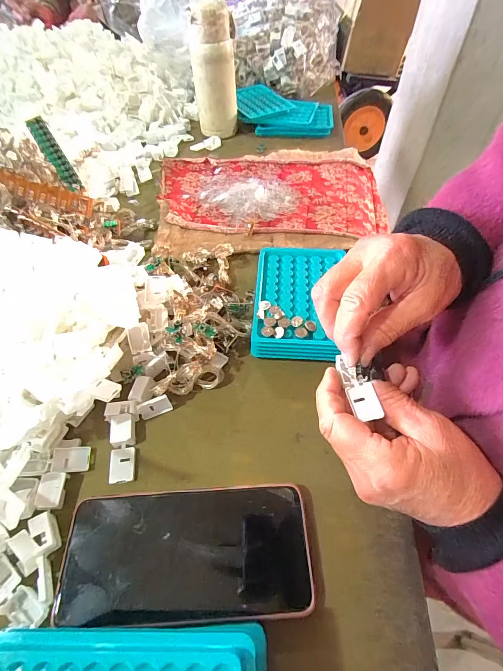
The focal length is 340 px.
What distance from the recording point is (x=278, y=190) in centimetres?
48.2

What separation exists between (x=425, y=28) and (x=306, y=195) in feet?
3.669

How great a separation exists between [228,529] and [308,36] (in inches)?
31.80

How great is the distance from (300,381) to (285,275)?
11.9cm

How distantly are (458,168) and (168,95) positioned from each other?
42.04 inches

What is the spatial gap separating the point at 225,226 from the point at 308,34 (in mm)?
482

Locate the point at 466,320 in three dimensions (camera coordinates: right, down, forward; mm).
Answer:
(171, -12, 267)

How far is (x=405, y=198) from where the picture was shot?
4.374 feet

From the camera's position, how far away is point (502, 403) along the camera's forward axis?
8.43 inches

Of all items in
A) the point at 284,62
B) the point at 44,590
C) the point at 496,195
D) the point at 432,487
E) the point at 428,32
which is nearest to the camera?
the point at 432,487

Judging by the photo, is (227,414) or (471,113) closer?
(227,414)

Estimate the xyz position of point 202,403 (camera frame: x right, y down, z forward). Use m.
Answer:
(-0.044, 0.062, 0.306)

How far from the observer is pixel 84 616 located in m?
0.212

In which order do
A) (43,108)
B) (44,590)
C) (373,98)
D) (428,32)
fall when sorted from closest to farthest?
(44,590) → (43,108) → (428,32) → (373,98)

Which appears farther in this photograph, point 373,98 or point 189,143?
point 373,98

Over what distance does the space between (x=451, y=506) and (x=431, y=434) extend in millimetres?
42

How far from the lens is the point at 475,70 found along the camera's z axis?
1016 mm

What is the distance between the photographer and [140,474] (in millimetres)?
273

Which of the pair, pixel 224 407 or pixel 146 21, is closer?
pixel 224 407

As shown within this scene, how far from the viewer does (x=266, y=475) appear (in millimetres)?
271

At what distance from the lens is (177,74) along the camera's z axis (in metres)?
0.680

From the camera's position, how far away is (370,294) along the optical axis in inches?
8.86

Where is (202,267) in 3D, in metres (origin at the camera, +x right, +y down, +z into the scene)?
(-0.057, -0.080, 0.396)
